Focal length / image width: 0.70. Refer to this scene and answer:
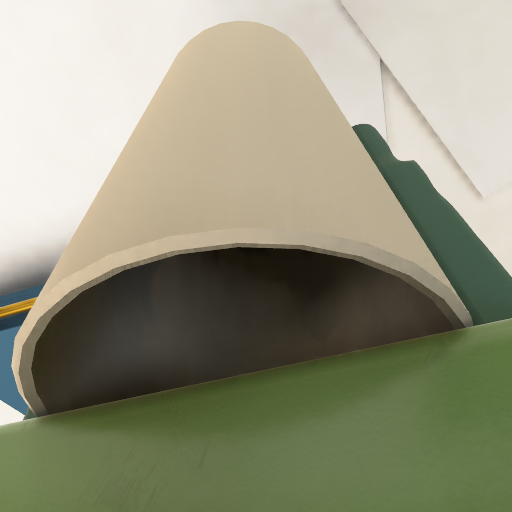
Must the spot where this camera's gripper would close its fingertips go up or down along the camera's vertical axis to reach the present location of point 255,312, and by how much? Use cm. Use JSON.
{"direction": "down", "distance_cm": 4.9}

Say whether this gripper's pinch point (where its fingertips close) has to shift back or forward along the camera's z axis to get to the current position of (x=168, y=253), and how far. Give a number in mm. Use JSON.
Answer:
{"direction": "back", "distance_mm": 105}

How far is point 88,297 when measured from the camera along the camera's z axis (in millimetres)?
76

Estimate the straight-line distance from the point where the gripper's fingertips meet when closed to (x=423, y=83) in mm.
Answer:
211

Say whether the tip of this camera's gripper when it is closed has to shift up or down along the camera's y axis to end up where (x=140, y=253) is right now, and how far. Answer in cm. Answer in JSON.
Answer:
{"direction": "down", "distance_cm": 3.0}

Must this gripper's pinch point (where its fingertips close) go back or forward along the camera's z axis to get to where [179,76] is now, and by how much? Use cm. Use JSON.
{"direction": "back", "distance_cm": 4.6}

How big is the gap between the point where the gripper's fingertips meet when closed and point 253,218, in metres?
0.108

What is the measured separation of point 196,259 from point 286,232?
0.319ft

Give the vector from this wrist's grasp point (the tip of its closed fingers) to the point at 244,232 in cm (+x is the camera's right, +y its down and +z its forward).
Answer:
(0.0, 2.8, -10.6)

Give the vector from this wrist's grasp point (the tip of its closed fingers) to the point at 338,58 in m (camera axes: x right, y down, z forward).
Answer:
(0.062, -0.114, 0.122)

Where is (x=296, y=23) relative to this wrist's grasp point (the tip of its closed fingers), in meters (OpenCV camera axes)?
(0.029, -0.130, 0.107)

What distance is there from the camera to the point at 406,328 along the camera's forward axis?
0.076m

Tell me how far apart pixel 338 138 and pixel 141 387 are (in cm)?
7.0

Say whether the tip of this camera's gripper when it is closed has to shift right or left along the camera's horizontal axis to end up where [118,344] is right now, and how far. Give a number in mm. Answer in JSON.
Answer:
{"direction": "left", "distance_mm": 31}

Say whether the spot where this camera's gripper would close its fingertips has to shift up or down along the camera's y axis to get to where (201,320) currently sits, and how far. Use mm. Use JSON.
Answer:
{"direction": "down", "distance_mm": 51}

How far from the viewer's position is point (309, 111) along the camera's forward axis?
71 millimetres

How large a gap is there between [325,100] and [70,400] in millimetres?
84

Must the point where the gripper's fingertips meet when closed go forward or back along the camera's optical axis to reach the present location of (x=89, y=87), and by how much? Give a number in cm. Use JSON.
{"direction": "forward", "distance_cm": 12.9}

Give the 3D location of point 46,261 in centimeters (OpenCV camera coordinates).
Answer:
(-21.9, 0.6, 37.9)

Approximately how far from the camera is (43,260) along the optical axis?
37.8cm
